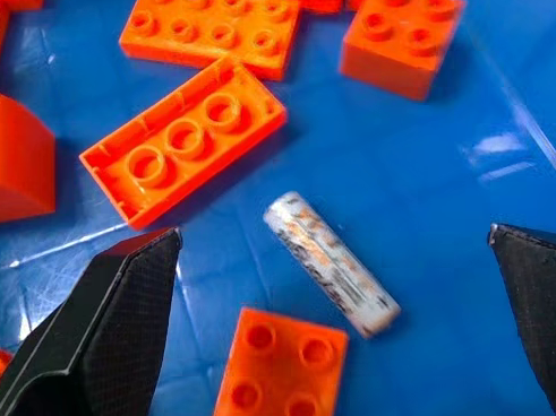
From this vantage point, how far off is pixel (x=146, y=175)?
143 mm
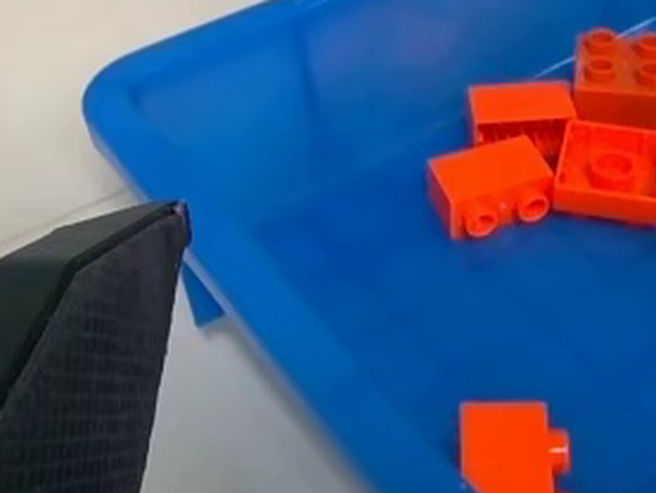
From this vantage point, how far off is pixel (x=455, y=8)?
267 mm
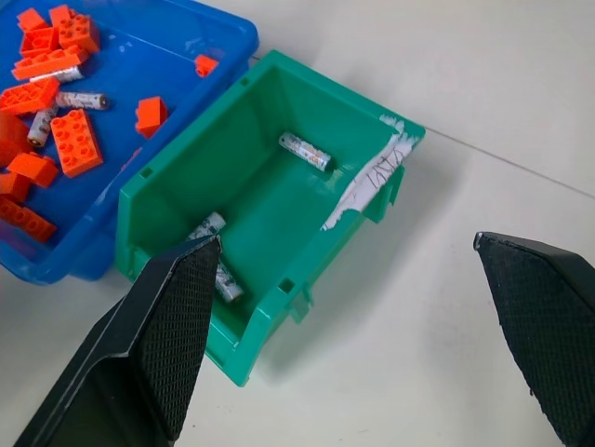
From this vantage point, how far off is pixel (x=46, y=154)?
317 mm
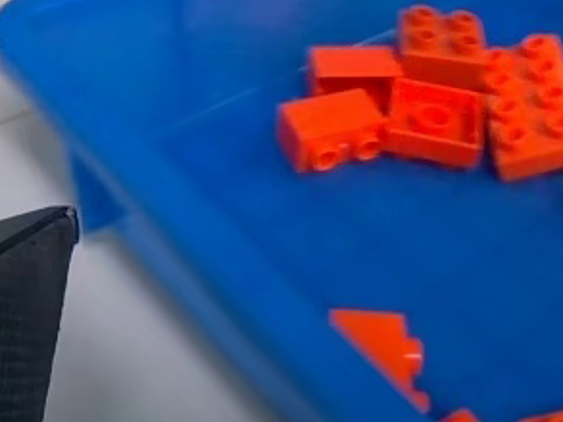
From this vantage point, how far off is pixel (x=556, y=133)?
245 mm
